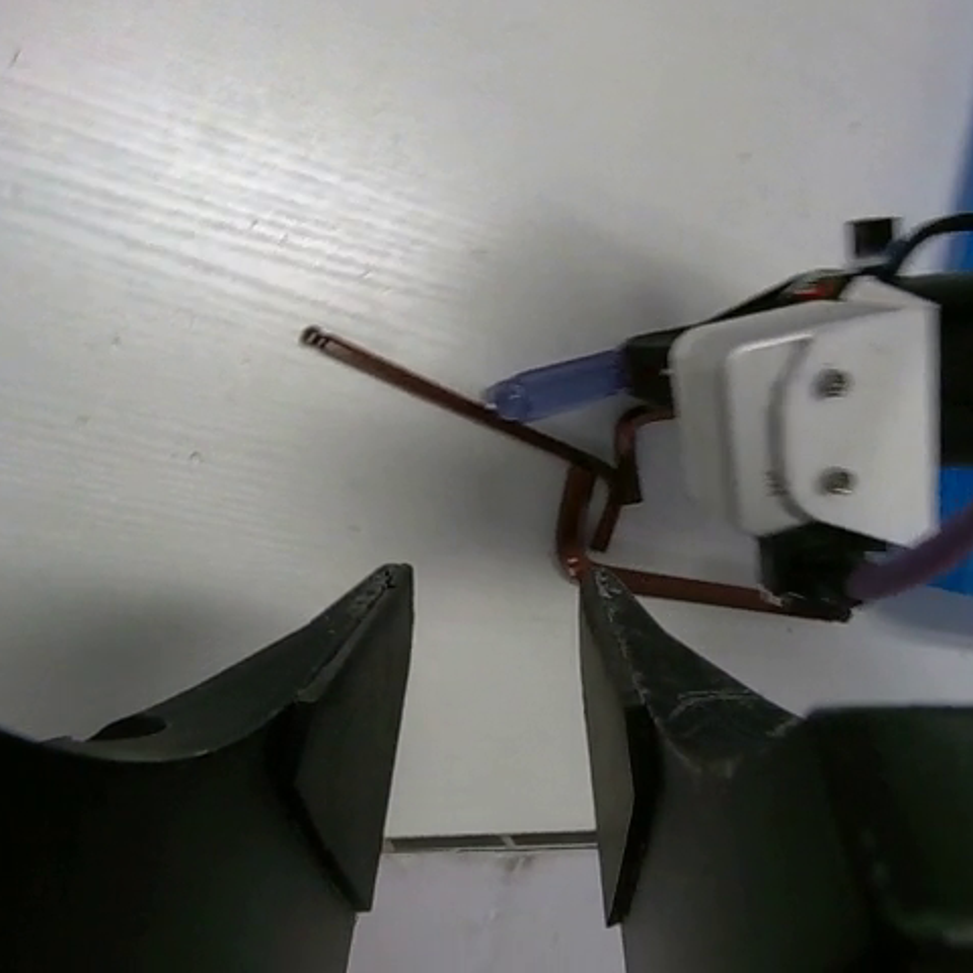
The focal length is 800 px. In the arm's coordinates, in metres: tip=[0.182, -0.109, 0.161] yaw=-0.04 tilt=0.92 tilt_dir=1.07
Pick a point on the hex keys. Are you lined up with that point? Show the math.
Hex keys: at (434, 392)
Where the gripper would land if lowered vertically: (298, 508)
Offset right in the image ≈ 0.049 m
Offset up in the image ≈ 0.041 m
Image right, in the arm's axes = (cos(yaw), sin(yaw)) = (cos(-0.04), sin(-0.04)) = (0.999, -0.040)
Image up, in the arm's axes = (-sin(yaw), cos(yaw)) = (0.040, 0.999)
Move = offset right * image right + offset up * image up = 0.049 * (0.999, -0.040) + 0.041 * (0.040, 0.999) = (0.051, 0.039) m
Goal = tip + move = (0.182, -0.109) + (0.051, 0.039) = (0.233, -0.070) m
Length of the move = sqrt(0.051^2 + 0.039^2) = 0.064 m
Lined up (within 0.02 m)? 0.064 >= 0.02, so no
